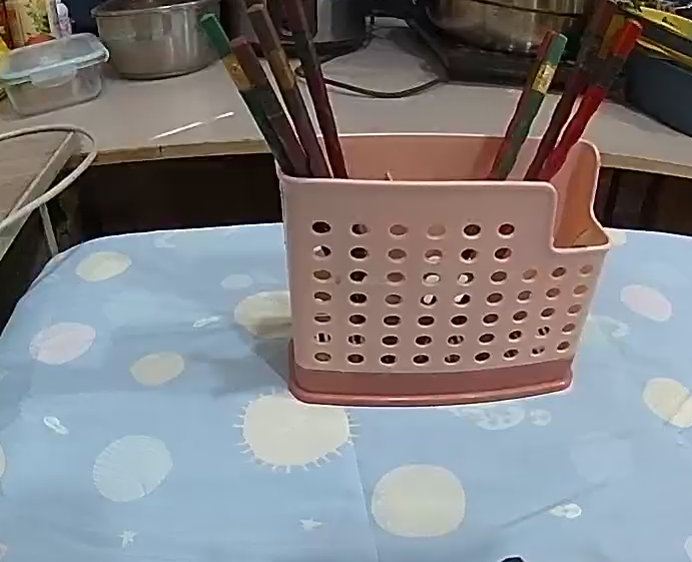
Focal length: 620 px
Say the depth of the surface at (576,425). Use centimeters. Return JSON.

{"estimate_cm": 35.5}

what is distance of the surface at (550,554) to the camera
Use centimeters. Return JSON.

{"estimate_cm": 28.0}

How much distance separates the camera from the surface at (538,9)? Use centimeters. Return JSON.

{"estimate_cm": 76.7}

depth from camera for the surface at (73,156)
Use centimeters. Return JSON.

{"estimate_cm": 58.1}

Depth reading at the surface at (14,168)? Use centimeters. Return JSON.

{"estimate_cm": 50.9}

Need the closer of the surface at (430,385) and the surface at (366,500) to the camera. Return JSON.

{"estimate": "surface at (366,500)"}

The surface at (550,554) to the surface at (73,156), how far? Use centimeters. Return JSON.

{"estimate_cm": 55.5}

Can you estimate how far the surface at (576,425) is from the surface at (430,385)? Use centimeters. Return JSON.

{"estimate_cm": 9.7}

